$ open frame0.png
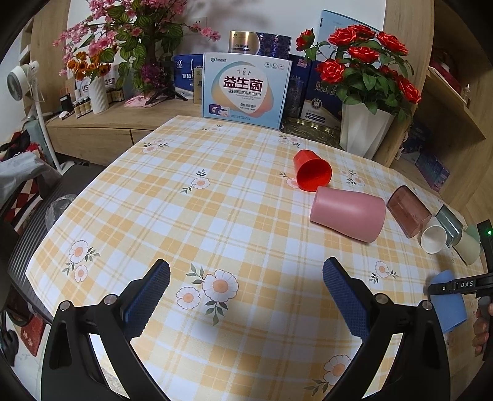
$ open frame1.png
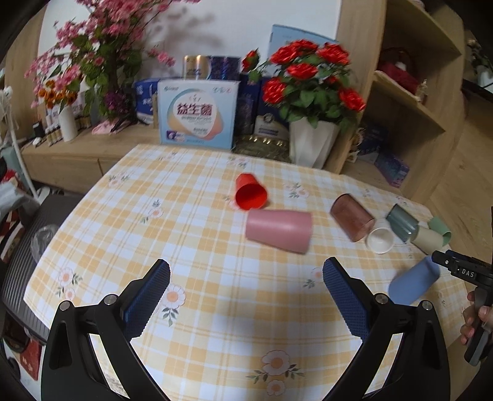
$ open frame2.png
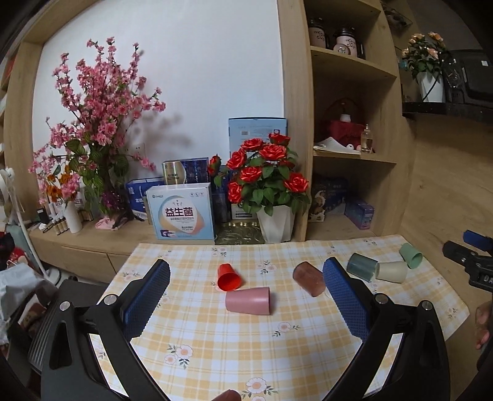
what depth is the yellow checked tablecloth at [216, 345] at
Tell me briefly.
Roughly 0.334 meters.
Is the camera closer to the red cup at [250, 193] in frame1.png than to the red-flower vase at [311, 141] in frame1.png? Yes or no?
yes
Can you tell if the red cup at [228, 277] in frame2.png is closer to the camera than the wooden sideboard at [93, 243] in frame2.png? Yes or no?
yes
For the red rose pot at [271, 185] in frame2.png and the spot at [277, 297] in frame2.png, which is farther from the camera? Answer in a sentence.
My answer is the red rose pot at [271, 185] in frame2.png.
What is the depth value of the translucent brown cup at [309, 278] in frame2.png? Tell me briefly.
0.461 meters from the camera.
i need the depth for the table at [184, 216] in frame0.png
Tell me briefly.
Somewhere near 0.261 meters.
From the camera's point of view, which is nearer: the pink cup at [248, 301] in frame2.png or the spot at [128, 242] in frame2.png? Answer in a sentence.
The pink cup at [248, 301] in frame2.png sits closer.
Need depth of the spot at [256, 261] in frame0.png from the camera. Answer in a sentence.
Its depth is about 0.224 meters.
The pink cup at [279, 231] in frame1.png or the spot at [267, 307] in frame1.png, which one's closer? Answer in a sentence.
It looks like the spot at [267, 307] in frame1.png is nearer.
